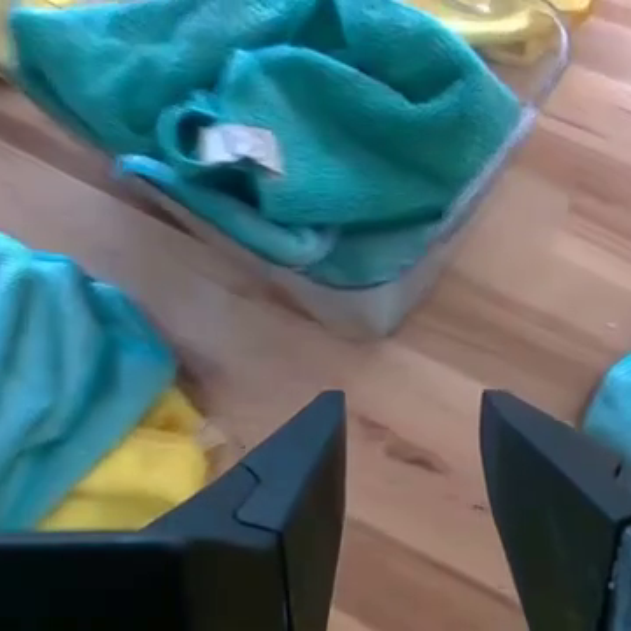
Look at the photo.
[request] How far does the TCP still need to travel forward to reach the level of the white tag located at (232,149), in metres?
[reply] 0.141 m
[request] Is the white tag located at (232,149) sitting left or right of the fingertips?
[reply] Left
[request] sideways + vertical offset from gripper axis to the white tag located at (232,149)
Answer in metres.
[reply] Left 0.064 m, up 0.038 m
